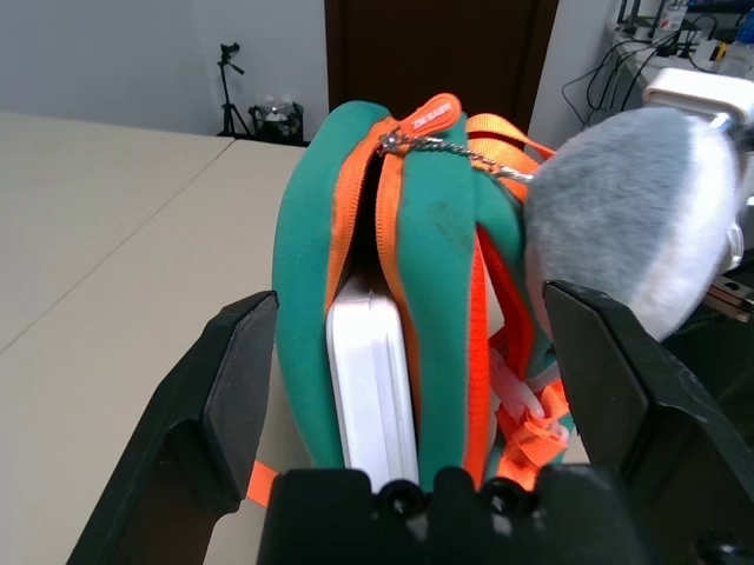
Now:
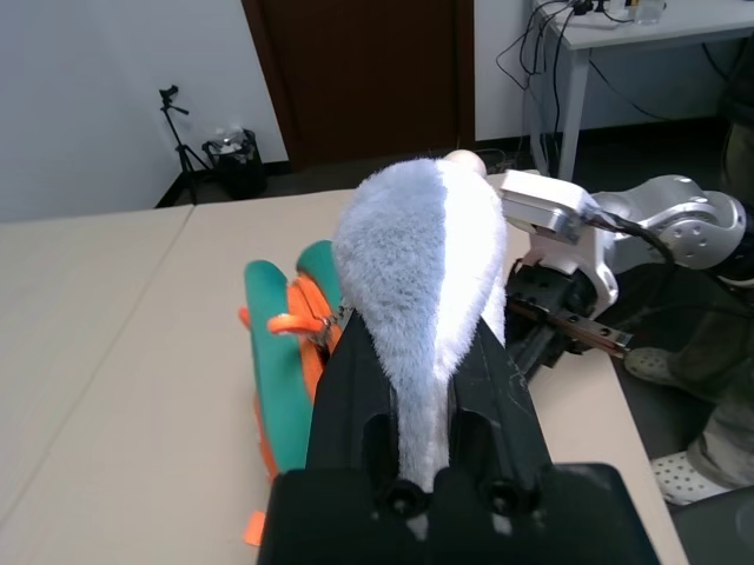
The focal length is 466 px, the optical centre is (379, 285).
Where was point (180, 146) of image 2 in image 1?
[227, 104]
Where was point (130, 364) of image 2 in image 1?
[135, 269]
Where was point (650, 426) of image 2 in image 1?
hidden
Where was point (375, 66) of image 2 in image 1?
[438, 69]
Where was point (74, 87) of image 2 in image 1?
[139, 19]
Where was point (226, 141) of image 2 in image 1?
[274, 110]
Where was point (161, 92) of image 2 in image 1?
[223, 47]
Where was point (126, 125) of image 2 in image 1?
[180, 70]
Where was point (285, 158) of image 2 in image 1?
hidden
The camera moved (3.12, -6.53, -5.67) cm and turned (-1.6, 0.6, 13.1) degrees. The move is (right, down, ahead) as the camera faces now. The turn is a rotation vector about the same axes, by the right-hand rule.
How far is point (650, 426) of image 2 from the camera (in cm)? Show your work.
Same point in image 1: hidden, so can't triangulate
Estimated depth ≈ 128.2 cm
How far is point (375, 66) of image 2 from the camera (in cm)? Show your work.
Same point in image 1: (438, 69)
Lens distortion: small
Without the rotation = (438, 69) rotated by (1.6, -0.6, -13.1) degrees = (381, 46)
Parallax in y = 46 - 66 = -20 px
Pixels from centre = 46 - 285 = -239 px
Depth = (focal length * move down - pixels from centre * move ahead) / parallax = (466 * (-6.53) - (-239) * (-5.67)) / (-20) = (-3042.98 - 1355.13) / (-20) = -4398.11 / (-20) = 219.9 cm
